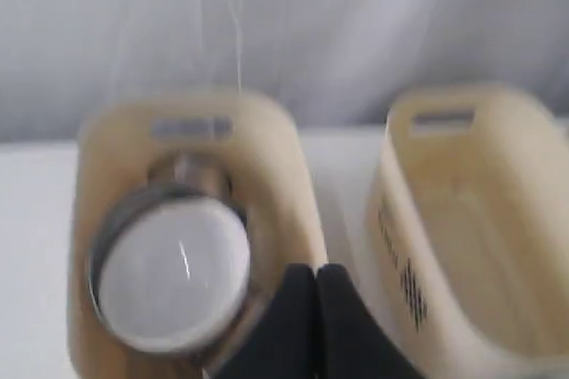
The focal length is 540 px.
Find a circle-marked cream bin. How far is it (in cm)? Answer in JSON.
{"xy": [513, 277], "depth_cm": 58.1}
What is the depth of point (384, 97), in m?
0.73
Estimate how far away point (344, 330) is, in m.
0.09
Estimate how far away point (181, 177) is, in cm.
52.3
